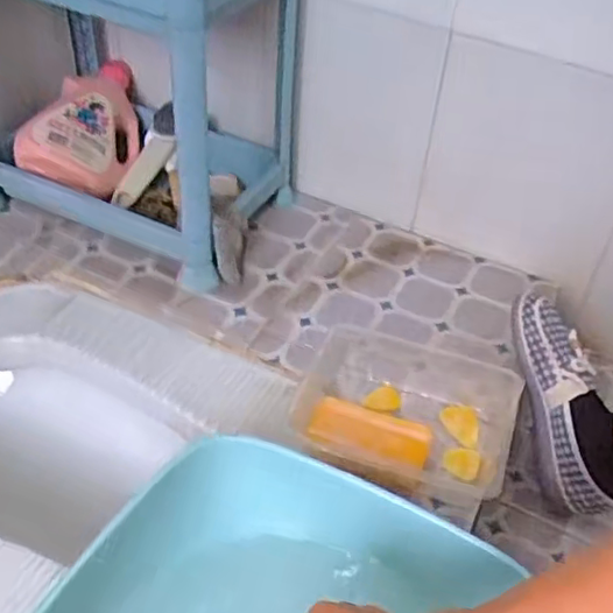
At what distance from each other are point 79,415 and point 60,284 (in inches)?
6.96

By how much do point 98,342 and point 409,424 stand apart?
14.90 inches

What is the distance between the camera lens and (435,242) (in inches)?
38.00

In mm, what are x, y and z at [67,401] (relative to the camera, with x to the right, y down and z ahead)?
(-271, 107, 814)

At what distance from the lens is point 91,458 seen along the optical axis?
79.7 centimetres

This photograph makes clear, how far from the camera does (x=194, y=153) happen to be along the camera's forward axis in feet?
2.610

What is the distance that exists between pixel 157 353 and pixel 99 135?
0.357m

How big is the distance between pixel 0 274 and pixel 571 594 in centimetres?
76.8

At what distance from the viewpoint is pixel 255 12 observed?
86.3cm

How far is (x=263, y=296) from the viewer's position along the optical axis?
0.870 m

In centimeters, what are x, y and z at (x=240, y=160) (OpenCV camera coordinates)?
(-9.5, -21.3, 100.4)

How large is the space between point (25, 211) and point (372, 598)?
717 mm

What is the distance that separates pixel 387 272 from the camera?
92.6 cm

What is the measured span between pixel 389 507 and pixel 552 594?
0.196 m

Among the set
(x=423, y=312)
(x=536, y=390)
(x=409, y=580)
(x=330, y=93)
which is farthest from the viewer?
(x=330, y=93)

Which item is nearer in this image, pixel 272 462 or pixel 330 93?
pixel 272 462

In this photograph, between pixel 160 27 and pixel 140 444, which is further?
pixel 140 444

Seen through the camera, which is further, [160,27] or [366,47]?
[366,47]

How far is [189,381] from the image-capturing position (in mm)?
794

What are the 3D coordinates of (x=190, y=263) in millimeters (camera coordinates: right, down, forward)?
(-142, -53, 861)

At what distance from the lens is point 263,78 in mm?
963

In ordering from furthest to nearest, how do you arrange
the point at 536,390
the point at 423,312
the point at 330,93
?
the point at 330,93, the point at 423,312, the point at 536,390

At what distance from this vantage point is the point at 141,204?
953mm
